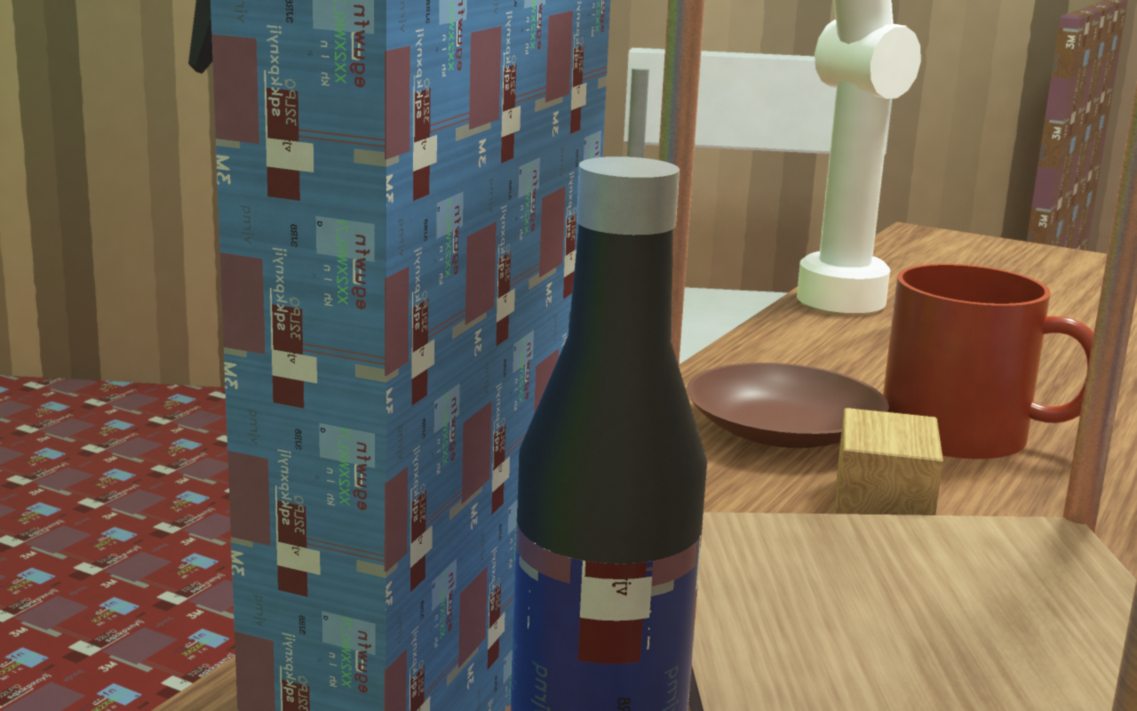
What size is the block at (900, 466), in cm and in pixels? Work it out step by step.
Actual size ≈ 5.0 cm
Edges: (839, 460), (941, 471)
Size in the image = √((941 − 839)² + (471 − 460)²) = 103 px
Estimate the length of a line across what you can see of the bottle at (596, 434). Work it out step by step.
Actual size ≈ 5.4 cm
Edges: (527, 432), (700, 438)
Size in the image = √((700 − 527)² + (438 − 432)²) = 173 px
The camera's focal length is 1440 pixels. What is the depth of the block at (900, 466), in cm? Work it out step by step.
Distance = focal length × actual size / size in the image = 1440 × 5.0 / 103 = 69.9 cm
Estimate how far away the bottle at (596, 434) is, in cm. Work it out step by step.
Distance = focal length × actual size / size in the image = 1440 × 5.4 / 173 = 44.9 cm
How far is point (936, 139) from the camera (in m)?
2.927
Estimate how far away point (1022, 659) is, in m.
0.586
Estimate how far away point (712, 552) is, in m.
0.665
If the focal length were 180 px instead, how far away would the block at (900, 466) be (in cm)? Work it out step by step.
Distance = focal length × actual size / size in the image = 180 × 5.0 / 103 = 8.7 cm
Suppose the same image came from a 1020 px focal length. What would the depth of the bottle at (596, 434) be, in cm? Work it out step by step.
Distance = focal length × actual size / size in the image = 1020 × 5.4 / 173 = 31.8 cm
